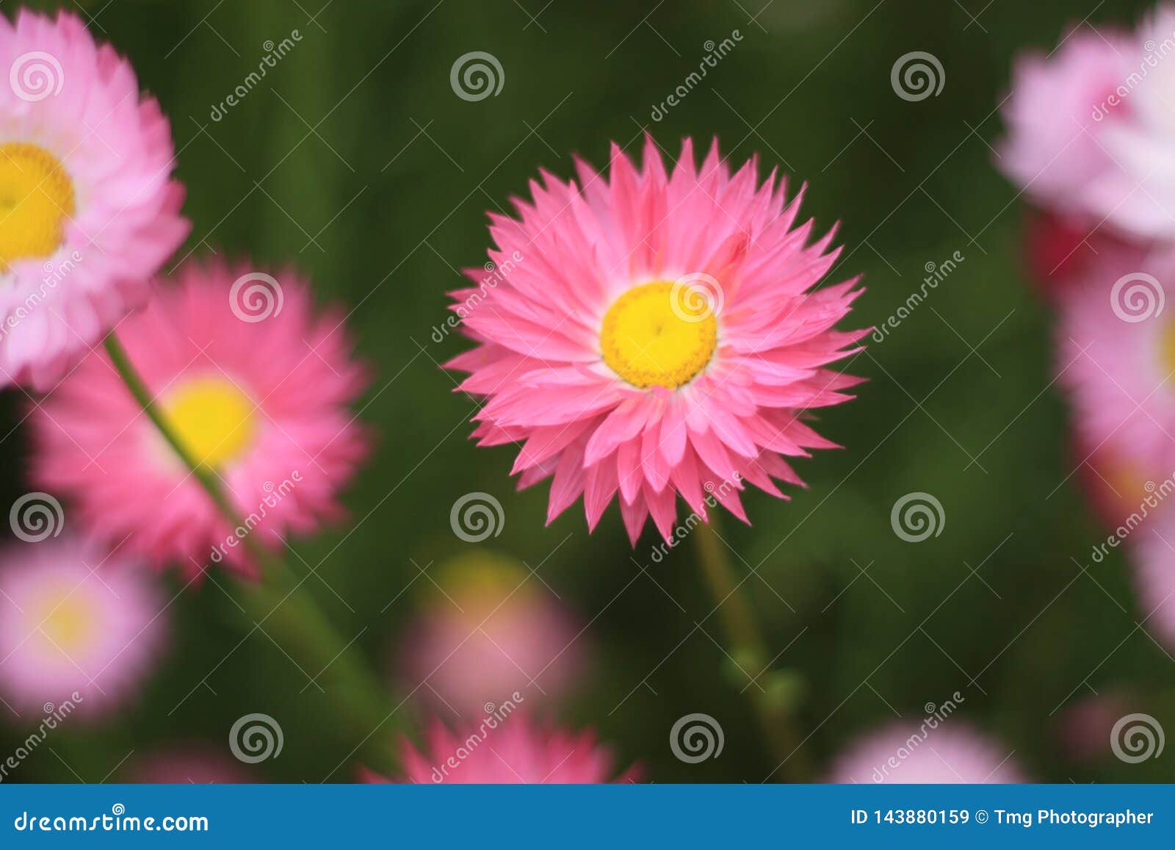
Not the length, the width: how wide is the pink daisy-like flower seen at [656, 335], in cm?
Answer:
3.3 cm
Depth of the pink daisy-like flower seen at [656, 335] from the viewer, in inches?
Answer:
4.9 in
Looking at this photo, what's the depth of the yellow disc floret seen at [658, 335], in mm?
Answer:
126 mm
